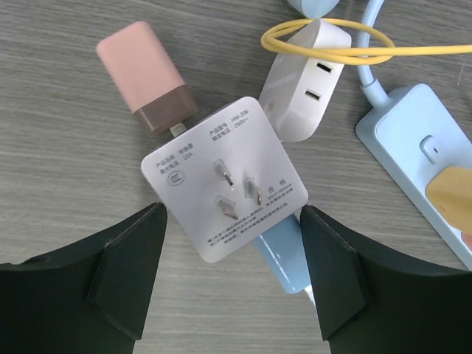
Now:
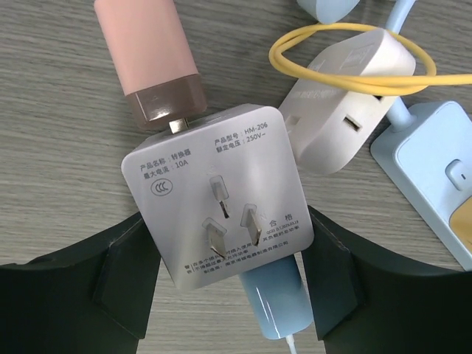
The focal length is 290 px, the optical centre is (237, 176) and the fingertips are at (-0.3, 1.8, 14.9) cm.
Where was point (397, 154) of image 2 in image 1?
[376, 131]
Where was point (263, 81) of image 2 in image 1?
[258, 69]
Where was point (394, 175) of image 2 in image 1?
[376, 151]
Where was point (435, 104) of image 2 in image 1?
[409, 87]
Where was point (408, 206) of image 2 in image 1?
[391, 183]
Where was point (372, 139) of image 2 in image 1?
[357, 121]
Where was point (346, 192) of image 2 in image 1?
[335, 168]
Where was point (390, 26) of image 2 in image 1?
[365, 20]
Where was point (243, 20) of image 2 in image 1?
[242, 17]
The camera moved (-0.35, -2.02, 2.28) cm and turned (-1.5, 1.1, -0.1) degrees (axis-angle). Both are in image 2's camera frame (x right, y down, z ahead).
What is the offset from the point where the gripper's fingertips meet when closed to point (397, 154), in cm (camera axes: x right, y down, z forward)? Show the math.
In image 1: (376, 131)
Lens distortion: small
Corrected for the turn = (376, 131) rotated by (1.5, -1.1, 0.1) degrees = (370, 124)
Shift in y = 124 - 154 = -30 px
Pixels from centre = 124 - 176 = -52 px
Depth = (focal length * move down - pixels from centre * move ahead) / shift = (290 * (-2.02) - (-52) * 2.28) / (-30) = (-585.8 - (-118.56)) / (-30) = -467.24 / (-30) = 15.6 cm
Right of the camera = (x - centre x) * depth / focal length = (397 - 237) * 15.6 / 290 = 8.6 cm
Down from the camera = (y - centre y) * depth / focal length = (154 - 176) * 15.6 / 290 = -1.2 cm
From the fingertips = (right, down, depth) - fingertips = (8.6, -1.2, 15.6) - (-0.3, 1.8, 14.9) = (8.9, -3.0, 0.7) cm
Between the fingers? no
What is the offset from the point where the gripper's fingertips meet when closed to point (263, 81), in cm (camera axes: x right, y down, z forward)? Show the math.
In image 1: (258, 69)
Lens distortion: small
Corrected for the turn = (258, 69) rotated by (1.5, -1.1, 0.1) degrees = (253, 60)
Shift in y = 60 - 81 = -21 px
Pixels from centre = 60 - 176 = -116 px
Depth = (focal length * move down - pixels from centre * move ahead) / shift = (290 * (-2.02) - (-116) * 2.28) / (-21) = (-585.8 - (-264.48)) / (-21) = -321.32 / (-21) = 15.3 cm
Right of the camera = (x - centre x) * depth / focal length = (263 - 237) * 15.3 / 290 = 1.4 cm
Down from the camera = (y - centre y) * depth / focal length = (81 - 176) * 15.3 / 290 = -5.0 cm
From the fingertips = (right, down, depth) - fingertips = (1.4, -5.0, 15.3) - (-0.3, 1.8, 14.9) = (1.7, -6.8, 0.4) cm
Between the fingers? no
